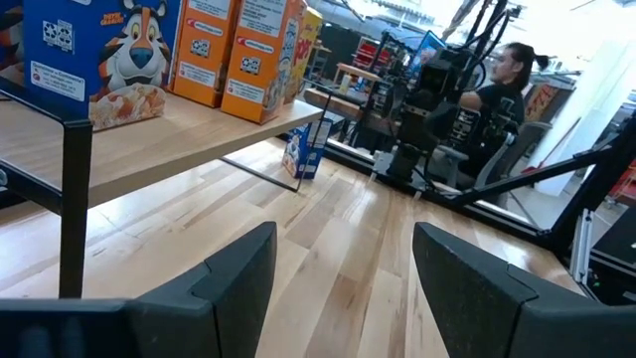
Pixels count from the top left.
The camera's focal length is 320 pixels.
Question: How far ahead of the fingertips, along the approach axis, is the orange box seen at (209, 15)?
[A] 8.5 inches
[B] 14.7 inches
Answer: A

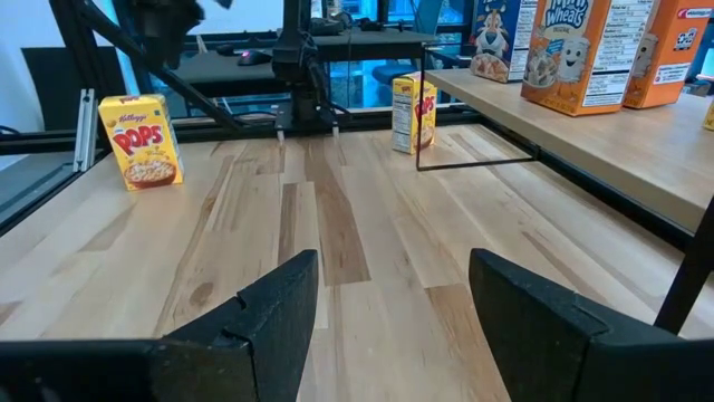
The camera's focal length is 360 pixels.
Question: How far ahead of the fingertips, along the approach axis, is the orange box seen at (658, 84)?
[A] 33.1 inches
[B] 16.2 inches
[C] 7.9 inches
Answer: C

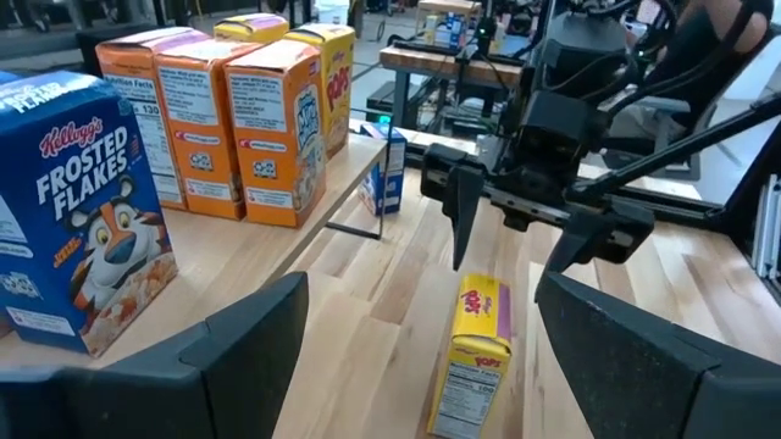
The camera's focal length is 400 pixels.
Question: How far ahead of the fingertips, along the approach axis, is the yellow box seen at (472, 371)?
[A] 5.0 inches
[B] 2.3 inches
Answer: A

